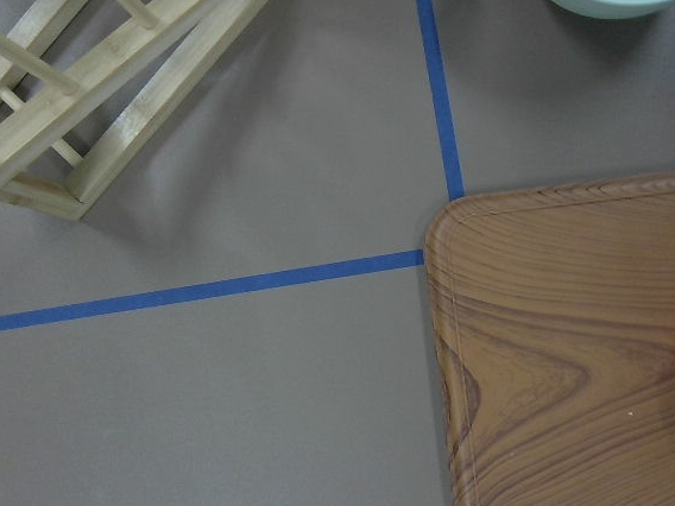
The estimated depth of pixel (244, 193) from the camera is 14.5 in.
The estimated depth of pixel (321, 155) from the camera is 14.3 in.
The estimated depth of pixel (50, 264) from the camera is 14.9 in.
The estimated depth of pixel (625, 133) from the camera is 13.5 in.
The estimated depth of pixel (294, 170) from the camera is 14.4 in.
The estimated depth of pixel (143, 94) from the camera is 14.3 in.
